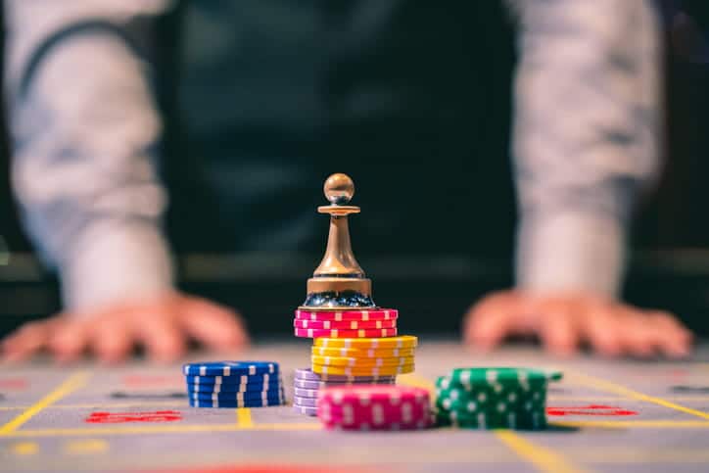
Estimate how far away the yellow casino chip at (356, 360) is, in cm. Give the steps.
Opposite edges: (311, 360), (414, 362)
Physical size ≈ 3.9 cm
Size in pixels = sqrt((414 - 311)^2 + (362 - 360)^2) = 103 px
Focal length ≈ 1710 px
Depth = focal length * physical size / size in pixels = 1710 * 3.9 / 103 = 64.7 cm
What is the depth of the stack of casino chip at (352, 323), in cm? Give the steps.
Opposite edges: (293, 323), (397, 323)
Physical size ≈ 4.1 cm
Size in pixels = 397 - 293 = 104 px
Depth = focal length * physical size / size in pixels = 1710 * 4.1 / 104 = 67.4 cm
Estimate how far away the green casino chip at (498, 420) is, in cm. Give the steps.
Opposite edges: (435, 420), (547, 420)
Physical size ≈ 4.0 cm
Size in pixels = 547 - 435 = 112 px
Depth = focal length * physical size / size in pixels = 1710 * 4.0 / 112 = 61.1 cm
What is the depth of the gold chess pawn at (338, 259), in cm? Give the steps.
Opposite edges: (338, 173), (338, 309)
Physical size ≈ 5.6 cm
Size in pixels = 309 - 173 = 136 px
Depth = focal length * physical size / size in pixels = 1710 * 5.6 / 136 = 70.4 cm
